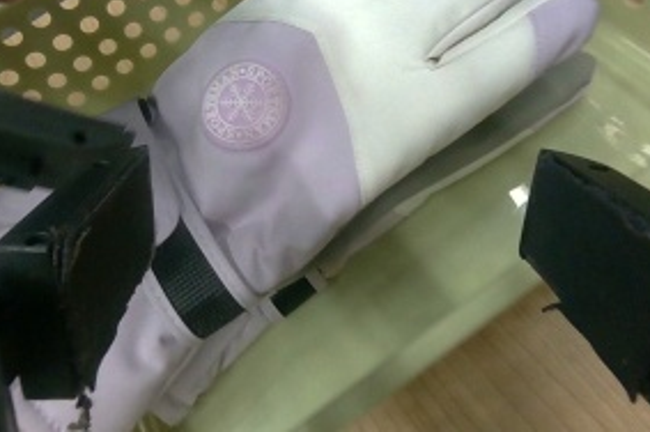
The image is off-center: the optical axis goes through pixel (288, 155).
Camera-frame coordinates of the glove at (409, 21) (x forward, y right, z up), in cm?

[16.0, 3.9, 4.3]

Identify the round embossed badge and give its position relative to the camera as x, y, z in cm, using the axes x forward, y right, z up.

[16.2, -1.3, 1.9]

